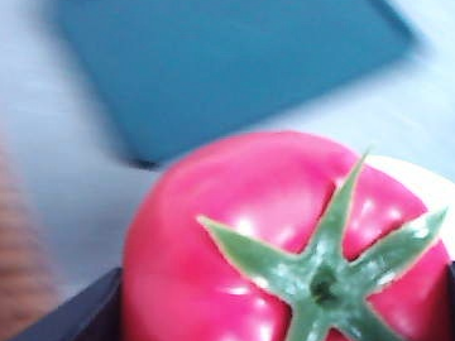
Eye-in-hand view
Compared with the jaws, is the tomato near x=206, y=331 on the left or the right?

left

